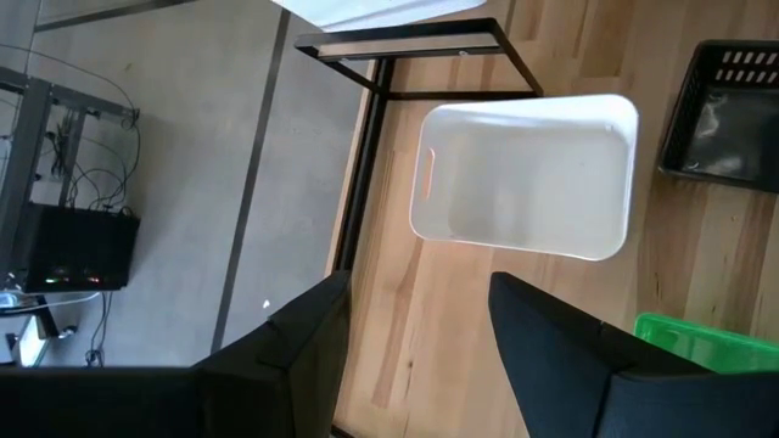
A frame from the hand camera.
[INFO] hand move to the green basket at (726, 352): 27.1cm to the right, 16.0cm down, 17.6cm forward
[INFO] fingertips → the white solid-walled rectangular plastic basket at (523, 174): 35.6cm
